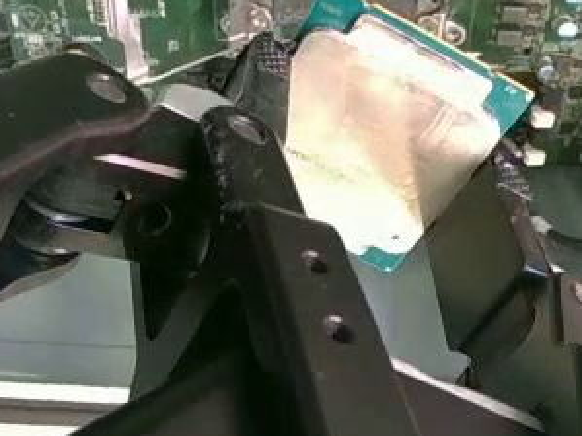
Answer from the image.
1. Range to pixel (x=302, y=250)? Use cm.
8.8 cm
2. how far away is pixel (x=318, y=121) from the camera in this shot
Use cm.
13.9 cm
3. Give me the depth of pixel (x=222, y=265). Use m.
0.094 m
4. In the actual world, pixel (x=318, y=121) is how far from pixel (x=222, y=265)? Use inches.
2.1 in
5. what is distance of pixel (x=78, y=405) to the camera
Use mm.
246 mm
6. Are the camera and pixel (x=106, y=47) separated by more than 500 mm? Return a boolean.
False
